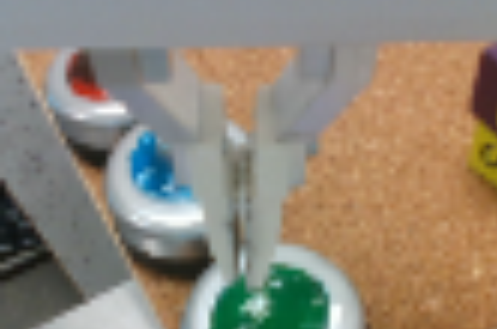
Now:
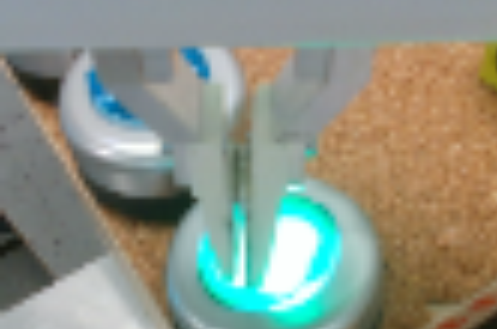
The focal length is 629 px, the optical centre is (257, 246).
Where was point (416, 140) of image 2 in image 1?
[408, 218]
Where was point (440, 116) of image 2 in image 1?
[431, 197]
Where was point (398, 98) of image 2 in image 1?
[395, 179]
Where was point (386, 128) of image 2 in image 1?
[383, 206]
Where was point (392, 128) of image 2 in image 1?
[388, 206]
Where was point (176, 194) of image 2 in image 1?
[195, 256]
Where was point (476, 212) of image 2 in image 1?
[455, 284]
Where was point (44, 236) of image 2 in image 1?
[74, 252]
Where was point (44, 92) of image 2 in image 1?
[91, 156]
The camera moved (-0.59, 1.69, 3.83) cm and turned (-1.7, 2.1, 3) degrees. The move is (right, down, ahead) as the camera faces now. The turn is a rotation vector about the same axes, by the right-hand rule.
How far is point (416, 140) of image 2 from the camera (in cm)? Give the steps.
In image 1: (408, 218)
Lens distortion: small
Without the rotation = (408, 218) rotated by (1.7, -2.1, -3) degrees = (382, 192)
Disparity in y = 192 − 140 = 52 px
Pixels from centre = 192 − 246 = -54 px
Depth = (focal length × move down − pixels from centre × move ahead) / disparity = (629 × 1.69 − (-54) × 3.83) / 52 = (1063.01 − (-206.82)) / 52 = 1269.83 / 52 = 24.4 cm
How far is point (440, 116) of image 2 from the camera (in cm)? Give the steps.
In image 1: (431, 197)
Lens distortion: small
Without the rotation = (431, 197) rotated by (1.7, -2.1, -3) degrees = (404, 170)
Disparity in y = 170 − 116 = 54 px
Pixels from centre = 170 − 246 = -76 px
Depth = (focal length × move down − pixels from centre × move ahead) / disparity = (629 × 1.69 − (-76) × 3.83) / 54 = (1063.01 − (-291.08)) / 54 = 1354.09 / 54 = 25.1 cm
